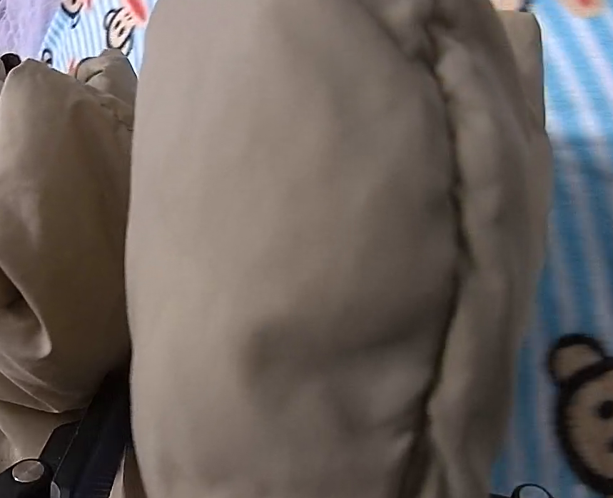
Say the depth of the spot at pixel (95, 431). A rough figure will do. Say it as you would aloud.
eighty-two millimetres
Estimate how far from the lens the spot at pixel (539, 495) is. A rough figure will do. Say it as you would aloud.
sixty-nine millimetres
Is the spot at pixel (250, 272) less than 30 millimetres out from the lens? Answer yes or no.
no
Estimate the true distance between the spot at pixel (266, 364) and the spot at pixel (257, 235). A rough figure will do. Say it as you would aloud.
seventeen millimetres
